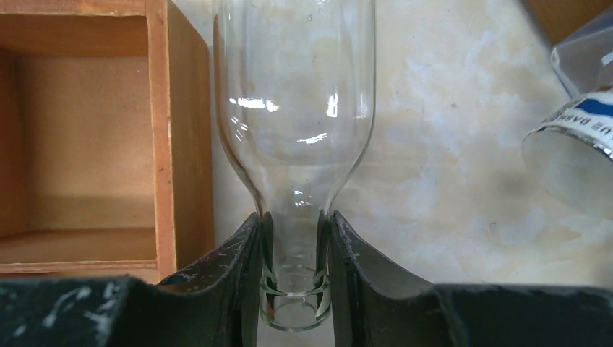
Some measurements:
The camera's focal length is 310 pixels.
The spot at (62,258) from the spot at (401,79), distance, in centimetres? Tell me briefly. Between the spot at (62,258) and the spot at (401,79), the distance is 15.9 cm.
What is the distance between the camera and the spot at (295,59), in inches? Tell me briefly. The distance between the lens and the spot at (295,59) is 5.8 in.
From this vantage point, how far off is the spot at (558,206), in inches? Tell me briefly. In camera coordinates, the spot at (558,206) has a depth of 6.2 in.
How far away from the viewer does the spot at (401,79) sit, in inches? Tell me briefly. The estimated depth of the spot at (401,79) from the camera is 5.9 in.
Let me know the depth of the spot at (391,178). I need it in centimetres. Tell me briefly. The spot at (391,178) appears at a camera distance of 15.4 cm.
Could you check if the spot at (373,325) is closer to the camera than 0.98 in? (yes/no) No
